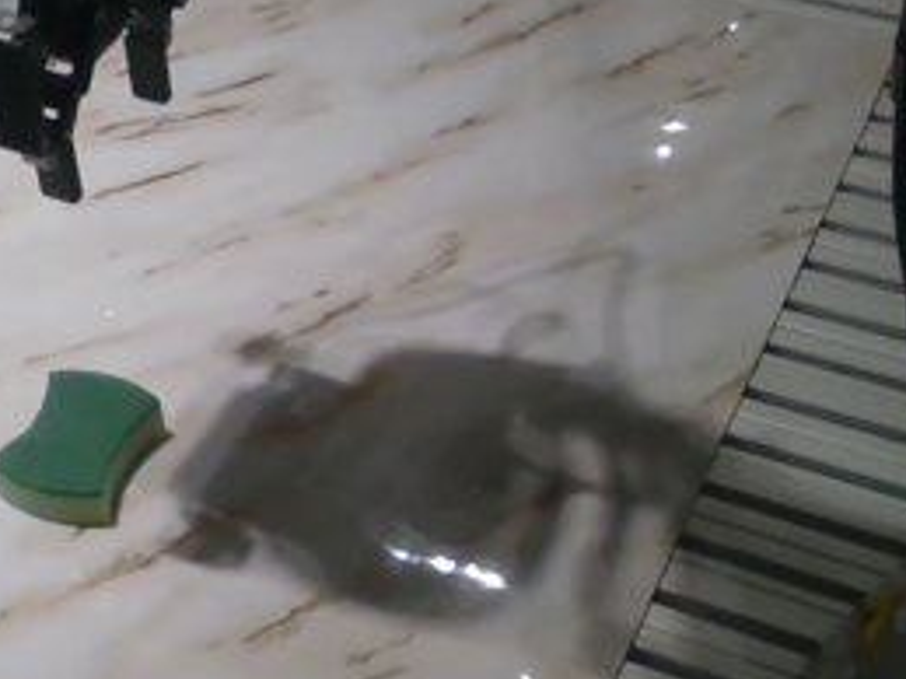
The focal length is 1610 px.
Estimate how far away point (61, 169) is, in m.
0.79
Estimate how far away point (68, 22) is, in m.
0.75
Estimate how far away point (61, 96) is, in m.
0.76
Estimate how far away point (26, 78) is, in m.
0.73
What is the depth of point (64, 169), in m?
0.79
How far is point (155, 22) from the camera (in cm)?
81.8
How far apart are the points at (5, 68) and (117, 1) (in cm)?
8.1
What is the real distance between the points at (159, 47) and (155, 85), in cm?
2.6
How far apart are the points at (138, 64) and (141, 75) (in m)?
0.006
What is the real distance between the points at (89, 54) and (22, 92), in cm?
4.6
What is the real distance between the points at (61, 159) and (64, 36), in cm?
6.2
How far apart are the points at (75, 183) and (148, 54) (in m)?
0.09
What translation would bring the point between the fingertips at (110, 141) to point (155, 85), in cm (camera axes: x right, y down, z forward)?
2.2, -3.3, 1.8
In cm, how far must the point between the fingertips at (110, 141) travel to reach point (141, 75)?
4.5
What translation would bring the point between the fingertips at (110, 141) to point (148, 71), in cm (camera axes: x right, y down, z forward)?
1.9, -4.0, 1.3
